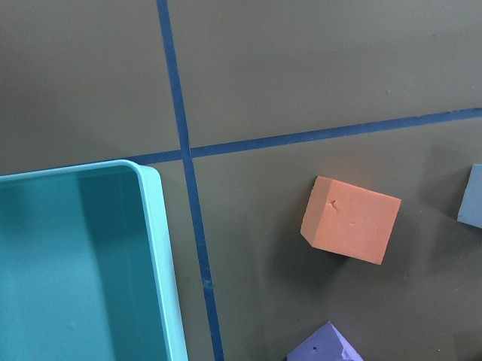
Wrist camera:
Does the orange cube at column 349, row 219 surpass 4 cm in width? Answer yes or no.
Yes.
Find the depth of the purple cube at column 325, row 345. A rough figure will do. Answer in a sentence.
The estimated depth of the purple cube at column 325, row 345 from the camera is 34 cm.
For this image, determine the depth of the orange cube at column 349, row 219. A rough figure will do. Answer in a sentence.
The z-distance from the camera to the orange cube at column 349, row 219 is 30 cm.
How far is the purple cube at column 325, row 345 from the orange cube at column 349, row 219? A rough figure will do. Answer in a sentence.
The vector from the purple cube at column 325, row 345 to the orange cube at column 349, row 219 has a length of 13 cm.
